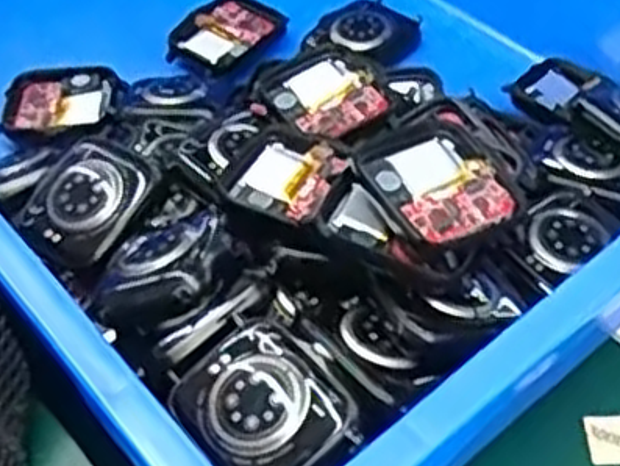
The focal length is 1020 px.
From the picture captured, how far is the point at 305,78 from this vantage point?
34.9cm

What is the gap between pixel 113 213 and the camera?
30.9 centimetres

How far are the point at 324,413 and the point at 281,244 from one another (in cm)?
7.0

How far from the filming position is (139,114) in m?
0.374

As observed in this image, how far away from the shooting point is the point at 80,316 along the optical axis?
25.9 cm

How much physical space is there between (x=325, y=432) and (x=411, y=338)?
0.137 ft

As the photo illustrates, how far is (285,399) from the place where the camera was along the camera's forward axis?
24.3cm

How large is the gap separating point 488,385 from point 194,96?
189mm

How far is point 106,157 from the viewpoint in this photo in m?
0.321

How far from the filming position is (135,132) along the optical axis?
36.6cm

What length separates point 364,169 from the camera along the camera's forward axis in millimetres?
286

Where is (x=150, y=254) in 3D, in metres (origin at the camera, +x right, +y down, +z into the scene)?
(-0.045, 0.006, 0.284)

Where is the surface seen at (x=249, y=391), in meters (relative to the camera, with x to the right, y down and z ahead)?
(-0.015, 0.038, 0.247)

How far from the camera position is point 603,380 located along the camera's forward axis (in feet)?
1.028

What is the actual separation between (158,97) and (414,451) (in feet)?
0.642

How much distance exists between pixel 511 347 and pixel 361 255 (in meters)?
0.050

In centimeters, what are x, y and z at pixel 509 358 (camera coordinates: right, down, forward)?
(4.9, 3.0, 24.9)

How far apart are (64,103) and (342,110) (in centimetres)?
12.4
